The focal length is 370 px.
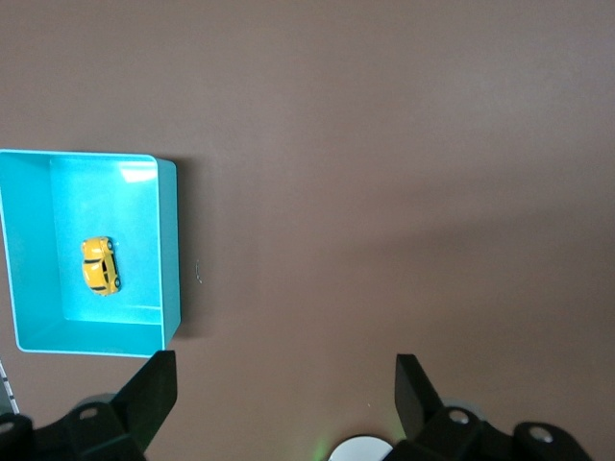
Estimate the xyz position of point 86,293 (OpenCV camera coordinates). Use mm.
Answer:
(-413, 109, 683)

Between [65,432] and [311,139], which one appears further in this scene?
[311,139]

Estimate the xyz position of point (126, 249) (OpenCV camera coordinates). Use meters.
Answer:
(-0.332, 0.026, 0.669)

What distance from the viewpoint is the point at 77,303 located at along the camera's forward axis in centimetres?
68.5

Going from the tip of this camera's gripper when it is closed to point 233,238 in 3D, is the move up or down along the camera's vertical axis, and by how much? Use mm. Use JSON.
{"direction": "up", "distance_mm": 55}

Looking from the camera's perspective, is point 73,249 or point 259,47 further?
point 73,249

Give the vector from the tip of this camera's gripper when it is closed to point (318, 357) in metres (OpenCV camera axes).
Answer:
(0.025, 0.169, 0.535)

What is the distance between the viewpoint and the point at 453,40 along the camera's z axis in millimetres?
597

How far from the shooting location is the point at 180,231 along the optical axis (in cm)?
66.1

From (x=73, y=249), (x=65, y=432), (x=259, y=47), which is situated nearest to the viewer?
(x=65, y=432)

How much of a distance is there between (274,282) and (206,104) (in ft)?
1.080

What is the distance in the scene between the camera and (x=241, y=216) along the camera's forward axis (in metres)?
0.654

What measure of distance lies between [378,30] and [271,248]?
1.319 ft

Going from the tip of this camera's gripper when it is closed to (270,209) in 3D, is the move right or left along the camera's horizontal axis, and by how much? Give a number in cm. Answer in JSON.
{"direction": "left", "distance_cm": 5.9}

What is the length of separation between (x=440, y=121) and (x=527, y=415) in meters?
0.584

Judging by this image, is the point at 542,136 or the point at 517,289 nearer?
the point at 542,136

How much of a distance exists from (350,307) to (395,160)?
0.273 metres

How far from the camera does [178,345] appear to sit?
2.298ft

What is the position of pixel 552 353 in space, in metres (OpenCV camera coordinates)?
(0.452, 0.224, 0.691)

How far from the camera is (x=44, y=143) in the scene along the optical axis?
0.637 meters

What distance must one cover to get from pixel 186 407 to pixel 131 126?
535mm

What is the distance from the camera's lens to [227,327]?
0.692 metres

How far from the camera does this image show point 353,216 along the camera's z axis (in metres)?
0.651

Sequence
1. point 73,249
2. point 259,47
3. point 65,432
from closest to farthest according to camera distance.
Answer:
point 65,432, point 259,47, point 73,249

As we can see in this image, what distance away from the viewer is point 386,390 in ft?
2.327

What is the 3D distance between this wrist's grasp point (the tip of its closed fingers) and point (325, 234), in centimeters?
49.9

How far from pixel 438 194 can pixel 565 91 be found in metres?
0.262
